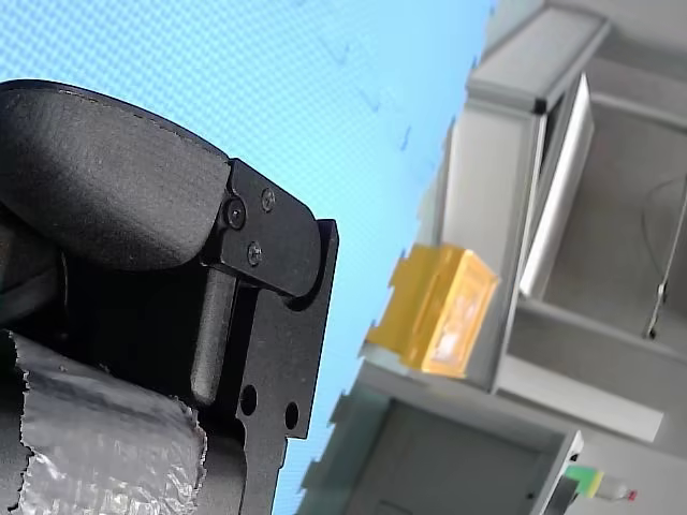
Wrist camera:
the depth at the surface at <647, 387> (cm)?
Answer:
221.0 cm.
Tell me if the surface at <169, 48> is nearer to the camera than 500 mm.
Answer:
Yes.
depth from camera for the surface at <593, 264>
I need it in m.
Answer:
2.377 m.
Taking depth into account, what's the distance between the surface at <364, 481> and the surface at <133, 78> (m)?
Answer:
1.714 m.
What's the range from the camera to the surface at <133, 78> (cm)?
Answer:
24.4 cm.
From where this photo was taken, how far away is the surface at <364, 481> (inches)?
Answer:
71.3 in.
